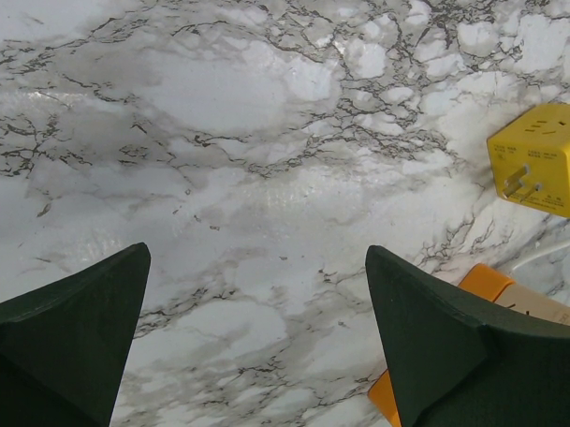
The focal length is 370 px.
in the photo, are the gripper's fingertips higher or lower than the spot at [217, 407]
The gripper's fingertips are higher in the photo.

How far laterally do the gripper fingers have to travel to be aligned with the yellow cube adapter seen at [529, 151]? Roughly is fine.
I'd say 19 centimeters right.

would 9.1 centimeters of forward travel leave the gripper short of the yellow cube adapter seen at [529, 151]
yes

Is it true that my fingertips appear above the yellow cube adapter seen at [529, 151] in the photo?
No.

